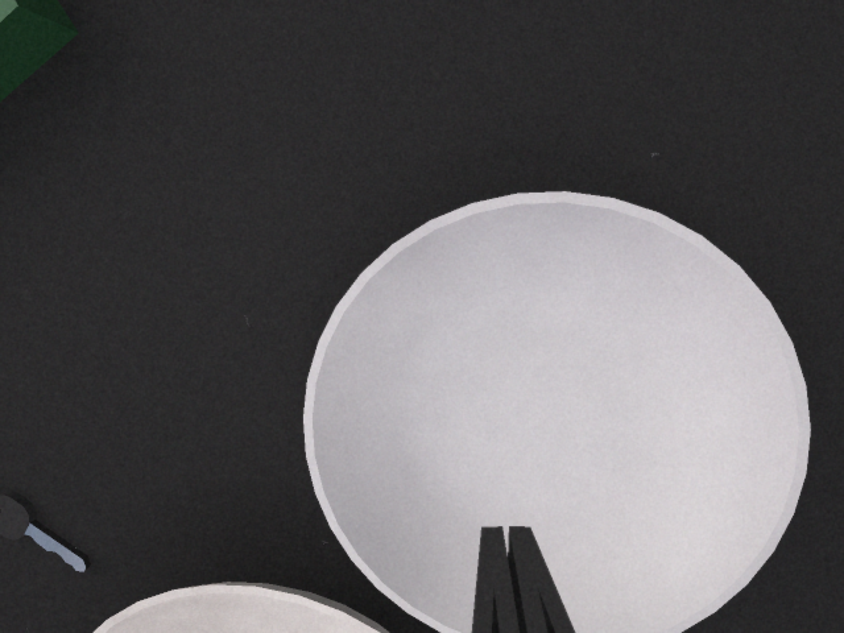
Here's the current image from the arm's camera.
For the fingertips to be even with the key, the arm must advance 10.4 cm.
Lining up the fingers on point x=511, y=322 means moving them 1.3 cm right and 0.4 cm up.
To bring the jaws onto point x=228, y=551 vertically in the wrist view, the gripper should travel 9.9 cm down.
Seen from the hand camera, aiming at point x=41, y=85 calls for a shift up.
Laterally, the key lies away from the gripper tips by 18.6 cm left.
